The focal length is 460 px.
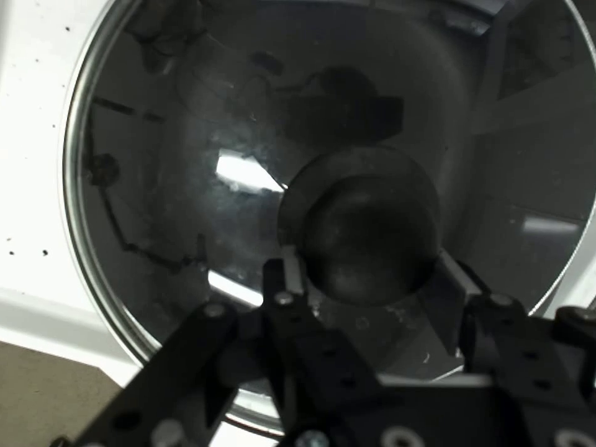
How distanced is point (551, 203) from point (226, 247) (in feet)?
0.503

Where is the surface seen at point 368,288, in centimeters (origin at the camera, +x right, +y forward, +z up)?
(2.4, 16.0, -2.3)

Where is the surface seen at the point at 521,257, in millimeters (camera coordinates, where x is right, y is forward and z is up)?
(103, 215, -16)

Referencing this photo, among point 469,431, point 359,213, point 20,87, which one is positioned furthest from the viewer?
point 20,87

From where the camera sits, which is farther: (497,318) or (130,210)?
(130,210)

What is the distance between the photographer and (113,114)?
204 millimetres

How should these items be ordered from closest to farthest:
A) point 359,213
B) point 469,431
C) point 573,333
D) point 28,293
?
1. point 469,431
2. point 573,333
3. point 359,213
4. point 28,293

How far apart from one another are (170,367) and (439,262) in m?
0.099

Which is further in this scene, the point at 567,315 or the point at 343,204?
the point at 343,204

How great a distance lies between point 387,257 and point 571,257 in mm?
108

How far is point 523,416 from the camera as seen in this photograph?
79mm

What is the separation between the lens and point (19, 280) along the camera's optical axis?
1.183 ft

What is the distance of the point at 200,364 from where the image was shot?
9.7cm

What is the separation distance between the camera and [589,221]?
0.209 metres

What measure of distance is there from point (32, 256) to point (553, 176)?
0.359m

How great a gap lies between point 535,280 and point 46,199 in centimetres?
32.5

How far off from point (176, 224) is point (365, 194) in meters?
0.109

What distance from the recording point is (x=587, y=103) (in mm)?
202

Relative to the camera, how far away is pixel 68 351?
357 mm

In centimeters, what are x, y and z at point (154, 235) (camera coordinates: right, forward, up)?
(-7.1, 22.2, -0.6)

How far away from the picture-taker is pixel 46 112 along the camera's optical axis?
31.1 centimetres

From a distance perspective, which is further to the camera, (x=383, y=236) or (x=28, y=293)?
(x=28, y=293)

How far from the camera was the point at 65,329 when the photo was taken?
1.206 ft
